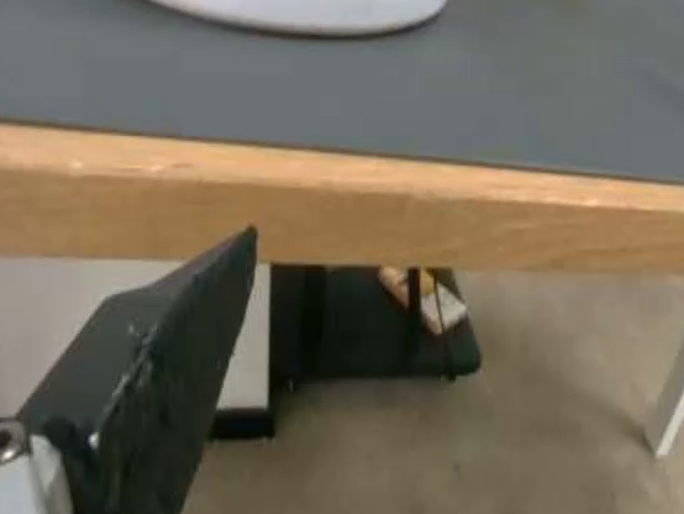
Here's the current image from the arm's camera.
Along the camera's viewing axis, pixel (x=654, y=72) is 31 centimetres out.
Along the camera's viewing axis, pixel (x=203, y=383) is 11 centimetres out.
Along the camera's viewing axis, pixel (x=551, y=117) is 25 centimetres out.
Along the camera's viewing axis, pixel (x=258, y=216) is 21 centimetres out.
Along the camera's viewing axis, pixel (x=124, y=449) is 9 centimetres out.
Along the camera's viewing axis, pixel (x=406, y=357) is 126 centimetres out.
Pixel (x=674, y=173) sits 23 centimetres from the camera.
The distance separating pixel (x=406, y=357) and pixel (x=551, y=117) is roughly 103 centimetres.
